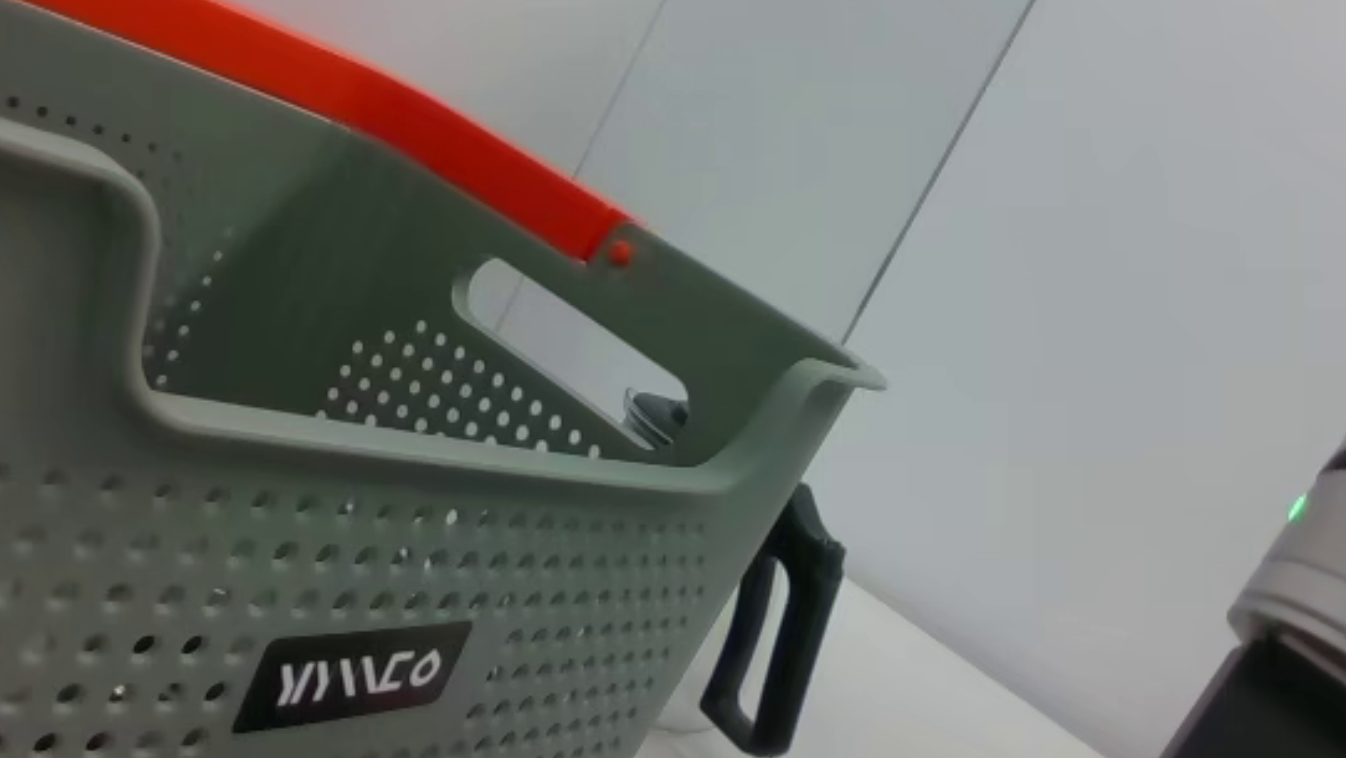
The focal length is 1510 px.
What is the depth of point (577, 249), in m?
0.521
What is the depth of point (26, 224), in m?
0.205
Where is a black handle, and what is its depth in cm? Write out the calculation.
Pixel: (798, 543)
Opposite edges: (738, 745), (816, 512)
Size in pixels = sqrt((816 - 738)^2 + (745 - 512)^2) = 246 px
Physical size ≈ 9.6 cm
Distance from the camera = focal length * physical size / size in pixels = 1510 * 9.6 / 246 = 58.9 cm
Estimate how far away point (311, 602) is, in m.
0.286
